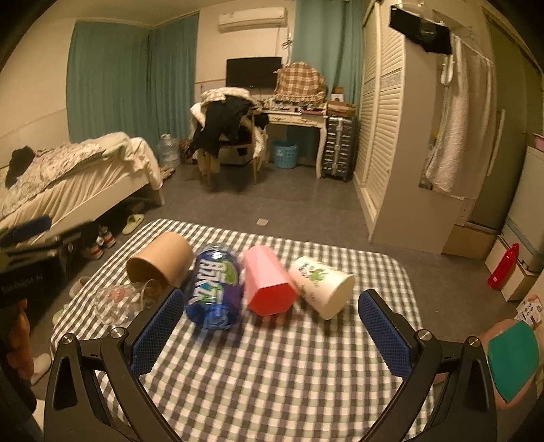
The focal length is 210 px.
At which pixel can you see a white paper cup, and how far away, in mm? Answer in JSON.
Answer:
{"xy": [321, 284], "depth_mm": 250}

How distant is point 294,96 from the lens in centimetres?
202.6

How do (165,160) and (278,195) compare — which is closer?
(278,195)

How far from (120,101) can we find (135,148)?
6.598 feet

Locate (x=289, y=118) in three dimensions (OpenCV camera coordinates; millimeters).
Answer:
(185, -1148, 1987)

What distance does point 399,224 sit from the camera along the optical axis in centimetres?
114.4

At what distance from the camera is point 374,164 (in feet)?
5.05

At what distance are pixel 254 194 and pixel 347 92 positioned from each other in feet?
5.59

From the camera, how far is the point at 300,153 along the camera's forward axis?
2492 millimetres

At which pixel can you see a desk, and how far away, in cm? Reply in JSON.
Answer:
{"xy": [296, 119], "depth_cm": 197.1}

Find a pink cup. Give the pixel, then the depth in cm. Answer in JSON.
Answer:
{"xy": [267, 285], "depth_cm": 24.2}

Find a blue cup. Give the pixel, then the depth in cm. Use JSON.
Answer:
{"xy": [214, 289], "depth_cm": 22.9}

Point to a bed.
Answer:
(68,183)

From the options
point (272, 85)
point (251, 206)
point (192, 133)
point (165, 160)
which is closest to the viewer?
point (251, 206)

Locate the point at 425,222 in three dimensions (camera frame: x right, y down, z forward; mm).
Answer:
(987, -32, 1078)

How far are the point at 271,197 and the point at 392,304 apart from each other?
5.091 feet

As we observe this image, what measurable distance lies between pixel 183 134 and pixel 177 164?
2.521ft

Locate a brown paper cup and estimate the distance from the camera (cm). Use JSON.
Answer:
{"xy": [160, 260], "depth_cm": 24.4}

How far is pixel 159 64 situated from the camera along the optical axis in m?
2.27

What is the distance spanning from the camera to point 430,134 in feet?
2.66

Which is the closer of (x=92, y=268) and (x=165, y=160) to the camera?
(x=92, y=268)

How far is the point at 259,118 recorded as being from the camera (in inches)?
67.71

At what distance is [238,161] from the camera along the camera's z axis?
7.655 ft
